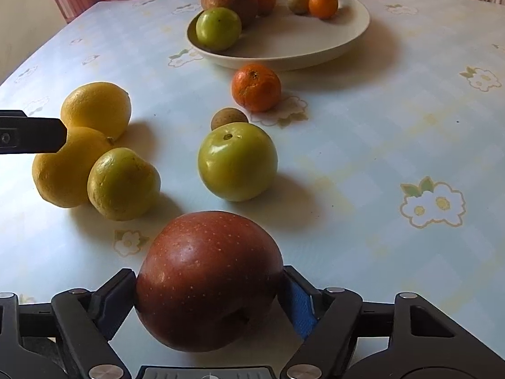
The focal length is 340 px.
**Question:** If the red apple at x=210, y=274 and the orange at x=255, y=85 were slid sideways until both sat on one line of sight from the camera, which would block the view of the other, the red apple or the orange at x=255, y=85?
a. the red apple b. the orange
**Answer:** a. the red apple

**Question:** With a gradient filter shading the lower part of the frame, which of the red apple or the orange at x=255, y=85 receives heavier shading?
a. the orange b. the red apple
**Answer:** b. the red apple

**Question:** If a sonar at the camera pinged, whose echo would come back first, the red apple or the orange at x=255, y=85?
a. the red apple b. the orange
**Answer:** a. the red apple

